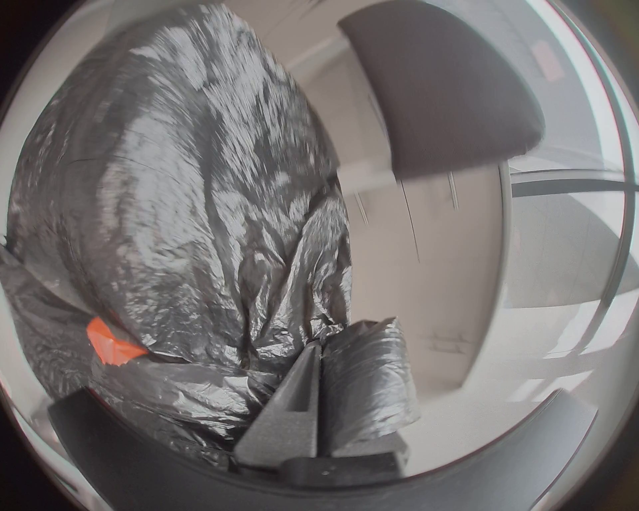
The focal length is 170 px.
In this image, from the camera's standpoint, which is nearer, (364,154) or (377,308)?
(364,154)

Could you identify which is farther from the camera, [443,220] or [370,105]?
[443,220]

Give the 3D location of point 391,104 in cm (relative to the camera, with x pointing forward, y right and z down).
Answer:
(15.0, 8.4, -17.4)

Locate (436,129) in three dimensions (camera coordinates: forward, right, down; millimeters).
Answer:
(130, 120, -128)

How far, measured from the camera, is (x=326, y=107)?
13.77 inches

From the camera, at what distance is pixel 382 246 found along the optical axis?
49.6cm

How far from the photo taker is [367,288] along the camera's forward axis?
0.619 meters

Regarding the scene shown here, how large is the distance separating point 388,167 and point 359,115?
0.261 meters

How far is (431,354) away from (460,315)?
0.953 ft

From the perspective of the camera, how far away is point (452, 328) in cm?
48.8

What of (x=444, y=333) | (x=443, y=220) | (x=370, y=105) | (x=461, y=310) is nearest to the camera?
(x=370, y=105)

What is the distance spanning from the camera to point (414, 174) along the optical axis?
6.19 inches

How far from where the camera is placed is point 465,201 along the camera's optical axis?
0.302m

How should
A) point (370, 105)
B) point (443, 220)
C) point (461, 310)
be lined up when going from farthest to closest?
point (461, 310)
point (443, 220)
point (370, 105)

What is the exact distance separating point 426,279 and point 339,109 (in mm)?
523

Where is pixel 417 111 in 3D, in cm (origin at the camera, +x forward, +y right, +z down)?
(13.6, 10.7, -15.5)

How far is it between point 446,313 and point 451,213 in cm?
34.4

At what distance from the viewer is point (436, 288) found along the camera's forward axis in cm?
46.1

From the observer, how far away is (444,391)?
62.0 centimetres

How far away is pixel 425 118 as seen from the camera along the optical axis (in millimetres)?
134

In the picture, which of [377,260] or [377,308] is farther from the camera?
[377,308]

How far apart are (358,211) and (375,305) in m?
0.381

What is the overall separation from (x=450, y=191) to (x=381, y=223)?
7.62 inches
